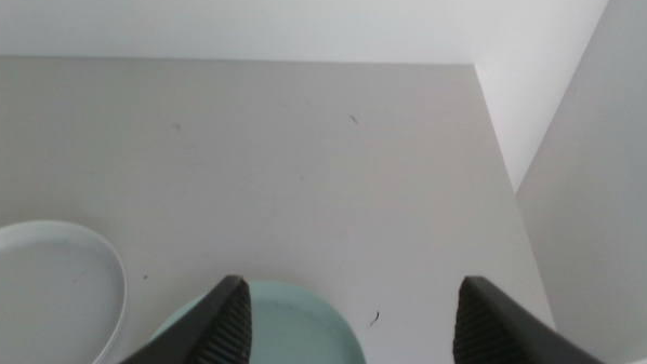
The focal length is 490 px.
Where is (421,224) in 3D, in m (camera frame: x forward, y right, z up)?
(0.496, 0.099, -0.043)

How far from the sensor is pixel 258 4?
59.2 cm

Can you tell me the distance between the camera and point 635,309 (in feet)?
1.774

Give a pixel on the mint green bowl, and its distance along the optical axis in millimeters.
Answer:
[276, 329], 432 millimeters

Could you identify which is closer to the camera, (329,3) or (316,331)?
(316,331)

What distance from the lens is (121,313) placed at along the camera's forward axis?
427 millimetres

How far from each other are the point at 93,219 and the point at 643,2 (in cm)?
62.5

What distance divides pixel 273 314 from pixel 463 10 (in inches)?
16.68

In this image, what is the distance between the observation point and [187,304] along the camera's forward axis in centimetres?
43.8

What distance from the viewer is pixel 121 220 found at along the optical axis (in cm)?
50.0

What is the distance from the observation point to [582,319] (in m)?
0.655

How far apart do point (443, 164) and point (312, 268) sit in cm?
19.4

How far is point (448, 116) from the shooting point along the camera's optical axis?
1.950 feet

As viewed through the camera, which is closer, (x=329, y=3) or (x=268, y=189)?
(x=268, y=189)

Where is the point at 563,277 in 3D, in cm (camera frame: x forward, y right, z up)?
(70.7, 34.6, -13.7)

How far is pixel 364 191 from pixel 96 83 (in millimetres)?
370

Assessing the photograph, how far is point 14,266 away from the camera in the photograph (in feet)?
1.513

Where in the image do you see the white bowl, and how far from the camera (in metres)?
(49,292), 0.450 metres
